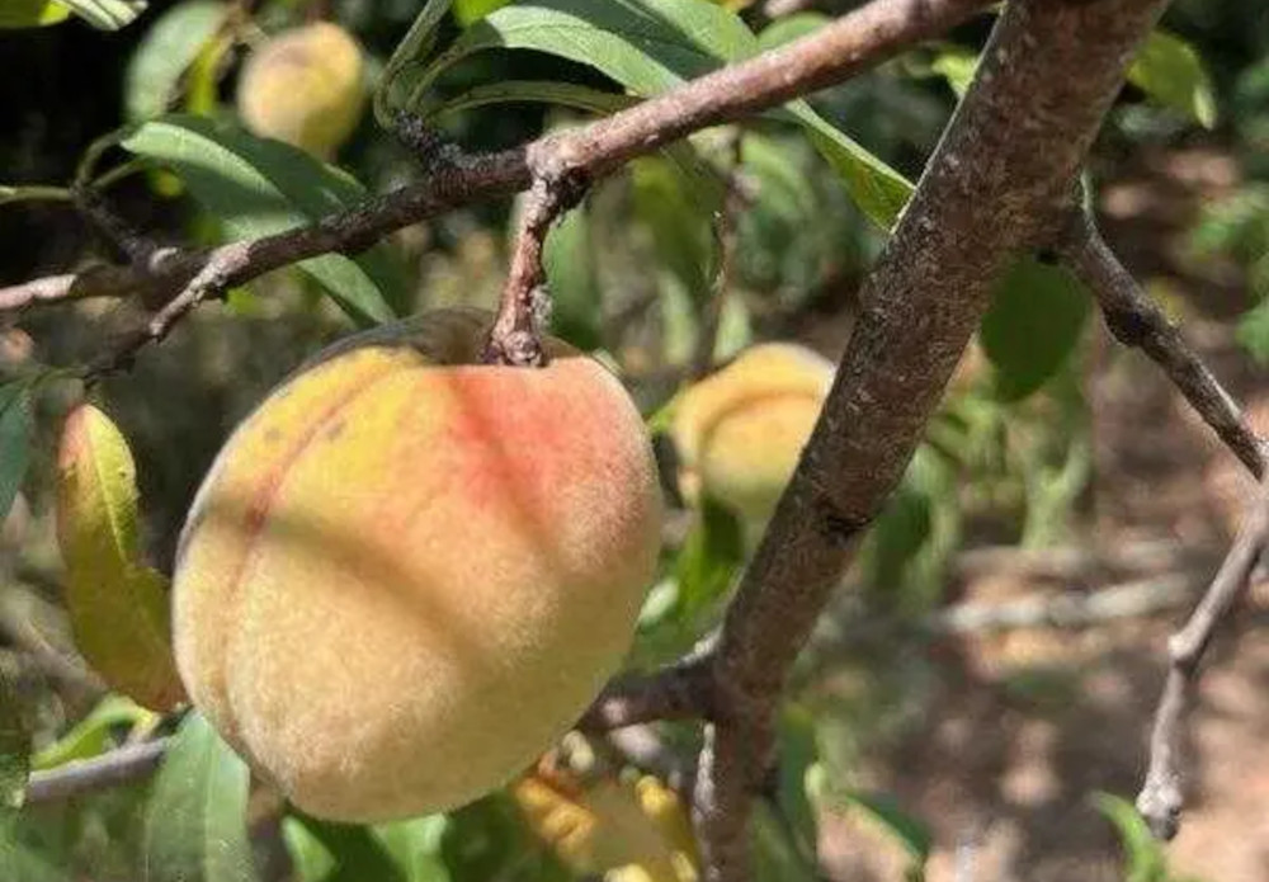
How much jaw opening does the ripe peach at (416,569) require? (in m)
approximately 0.067 m
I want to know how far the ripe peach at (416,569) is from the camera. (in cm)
approximately 36.4 cm
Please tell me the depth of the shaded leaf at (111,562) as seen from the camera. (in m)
approximately 0.432 m
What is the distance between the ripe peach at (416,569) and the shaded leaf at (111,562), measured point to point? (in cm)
approximately 8.5 cm
